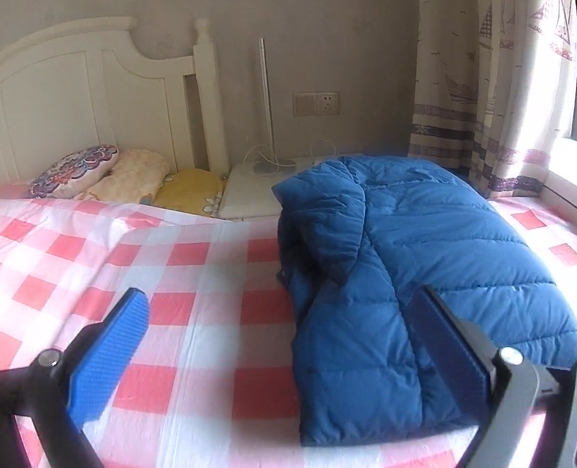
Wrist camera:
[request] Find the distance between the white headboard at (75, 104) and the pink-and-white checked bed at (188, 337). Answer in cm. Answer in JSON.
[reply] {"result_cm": 117.0}
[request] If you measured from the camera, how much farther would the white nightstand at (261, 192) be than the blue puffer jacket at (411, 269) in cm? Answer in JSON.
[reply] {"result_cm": 73.3}
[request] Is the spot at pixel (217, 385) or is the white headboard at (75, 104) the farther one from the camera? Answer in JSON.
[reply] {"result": "white headboard at (75, 104)"}
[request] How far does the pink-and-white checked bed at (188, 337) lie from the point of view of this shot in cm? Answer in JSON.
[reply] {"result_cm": 31.3}
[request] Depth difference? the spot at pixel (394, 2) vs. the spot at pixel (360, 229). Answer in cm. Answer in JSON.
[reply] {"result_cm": 62.6}
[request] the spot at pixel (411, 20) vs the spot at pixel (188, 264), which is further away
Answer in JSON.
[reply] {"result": "spot at pixel (411, 20)"}
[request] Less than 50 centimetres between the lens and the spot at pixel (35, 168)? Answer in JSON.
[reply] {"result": false}
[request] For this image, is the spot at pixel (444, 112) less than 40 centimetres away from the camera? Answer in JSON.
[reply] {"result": false}
